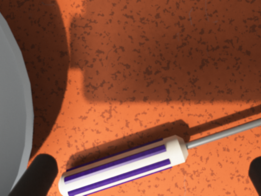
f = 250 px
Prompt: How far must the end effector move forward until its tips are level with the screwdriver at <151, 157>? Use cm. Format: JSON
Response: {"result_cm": 2.7}

